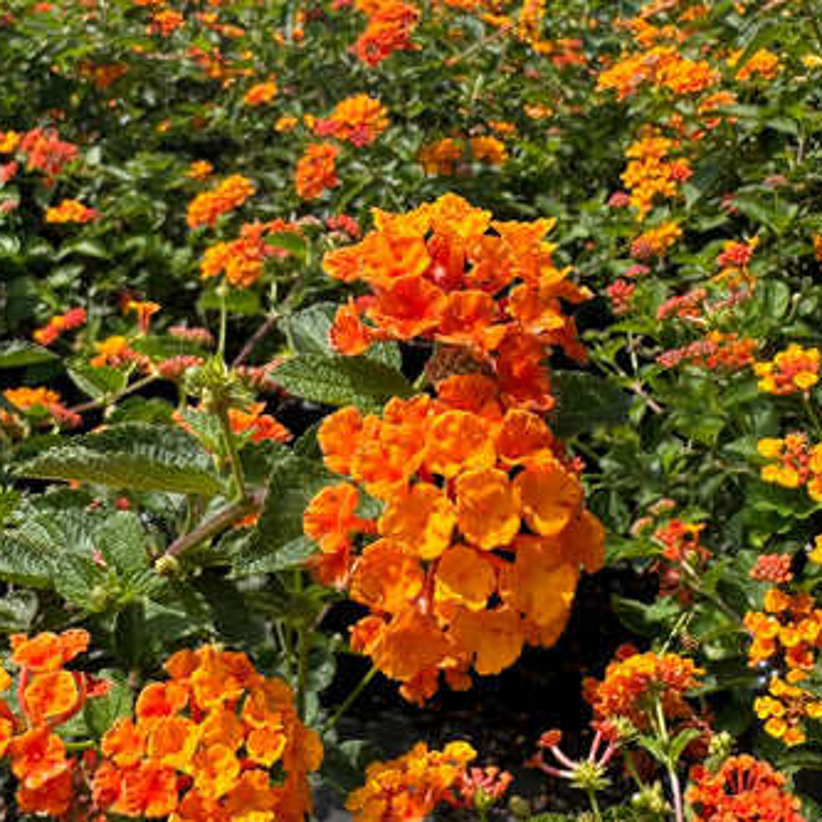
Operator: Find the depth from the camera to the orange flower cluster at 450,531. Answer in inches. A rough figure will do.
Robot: 10 inches.
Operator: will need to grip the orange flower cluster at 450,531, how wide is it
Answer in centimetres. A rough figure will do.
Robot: 5 centimetres.
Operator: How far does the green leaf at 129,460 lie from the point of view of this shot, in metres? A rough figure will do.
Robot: 0.29 metres.
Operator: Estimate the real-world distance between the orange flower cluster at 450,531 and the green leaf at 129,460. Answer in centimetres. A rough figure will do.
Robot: 7 centimetres.
